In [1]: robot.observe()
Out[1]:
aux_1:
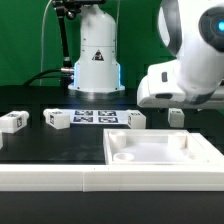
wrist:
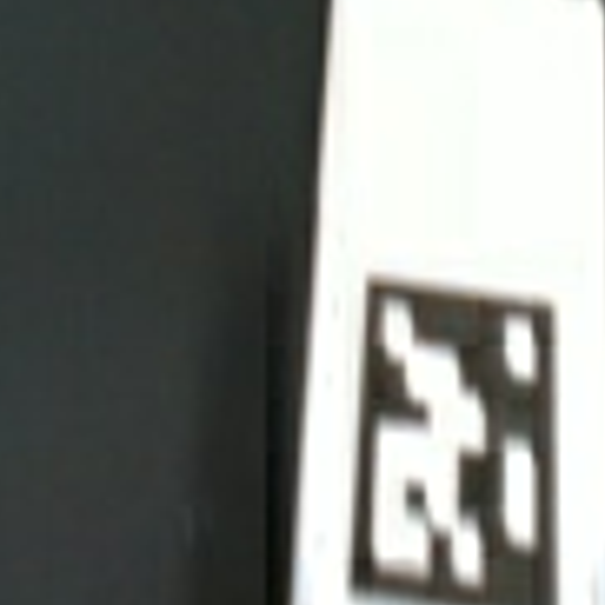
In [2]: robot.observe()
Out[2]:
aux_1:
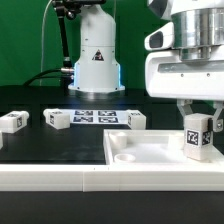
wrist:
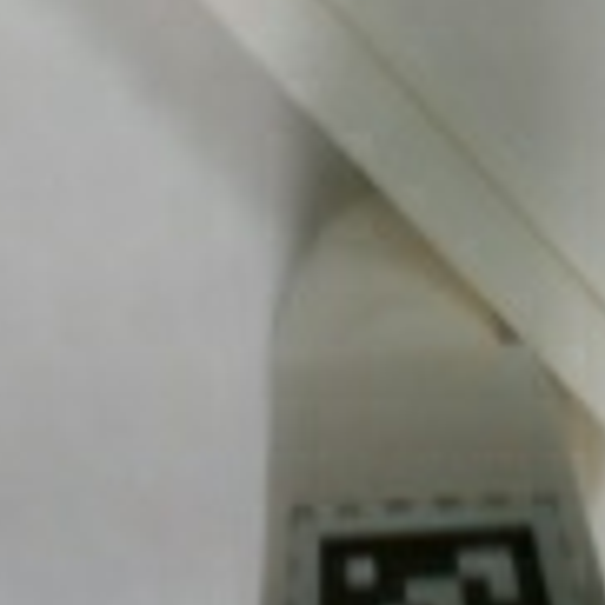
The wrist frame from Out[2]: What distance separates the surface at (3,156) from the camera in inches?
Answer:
About 5.6 in.
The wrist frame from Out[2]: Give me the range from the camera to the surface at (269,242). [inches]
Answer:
About 5.8 in from the camera.
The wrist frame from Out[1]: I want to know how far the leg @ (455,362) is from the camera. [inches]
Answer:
Approximately 4.0 in.
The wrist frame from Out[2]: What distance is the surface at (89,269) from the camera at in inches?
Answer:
About 5.8 in.
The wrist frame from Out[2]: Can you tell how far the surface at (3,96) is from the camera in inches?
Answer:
5.6 in or so.
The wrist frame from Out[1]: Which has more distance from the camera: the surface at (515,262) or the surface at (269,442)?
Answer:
That's the surface at (269,442).
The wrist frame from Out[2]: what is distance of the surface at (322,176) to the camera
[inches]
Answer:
5.7 in or so.
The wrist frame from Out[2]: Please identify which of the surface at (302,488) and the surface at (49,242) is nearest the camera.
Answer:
Going with the surface at (302,488).
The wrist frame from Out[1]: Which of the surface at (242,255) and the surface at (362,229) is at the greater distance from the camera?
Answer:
The more distant is the surface at (242,255).
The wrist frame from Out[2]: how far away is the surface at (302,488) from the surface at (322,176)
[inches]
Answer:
They're about 2.0 in apart.
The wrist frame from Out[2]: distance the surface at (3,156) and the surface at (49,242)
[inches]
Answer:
Estimated: 0.3 in.
